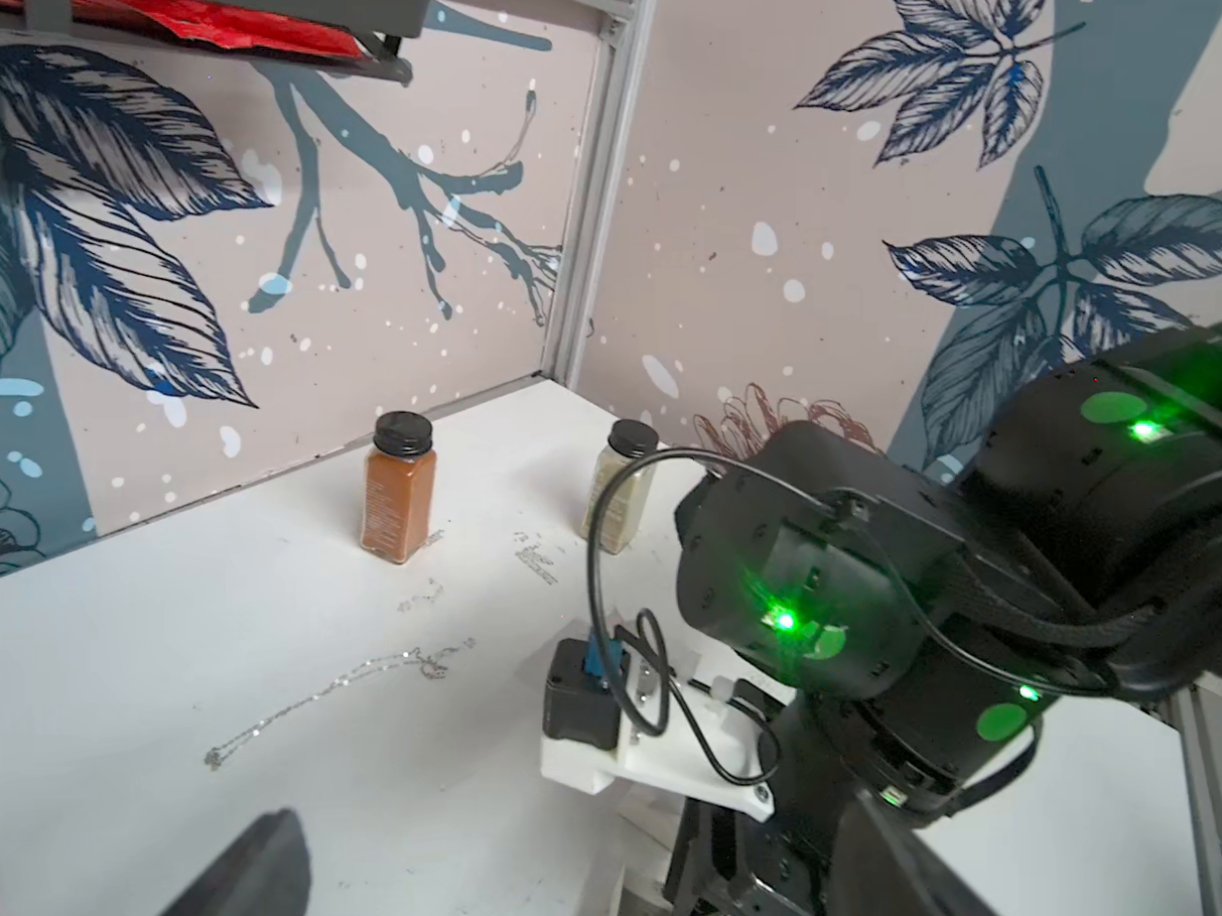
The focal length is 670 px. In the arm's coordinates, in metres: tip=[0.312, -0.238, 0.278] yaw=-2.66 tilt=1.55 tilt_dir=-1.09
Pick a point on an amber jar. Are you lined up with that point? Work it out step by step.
Amber jar: pixel (398, 487)
Spot straight below the gripper: below the image
Gap right in the image ≈ -0.098 m
Gap up in the image ≈ 0.368 m
Image right, in the arm's axes = (cos(yaw), sin(yaw)) = (cos(-2.66), sin(-2.66)) = (-0.886, -0.463)
Image up, in the arm's axes = (-sin(yaw), cos(yaw)) = (0.463, -0.886)
Move = gap right * image right + gap up * image up = -0.098 * (-0.886, -0.463) + 0.368 * (0.463, -0.886) = (0.257, -0.281) m
Goal = tip + move = (0.312, -0.238) + (0.257, -0.281) = (0.569, -0.519) m
Length of the move = sqrt(0.257^2 + (-0.281)^2) = 0.381 m
Lined up (within 0.02 m)? 0.381 >= 0.02, so no
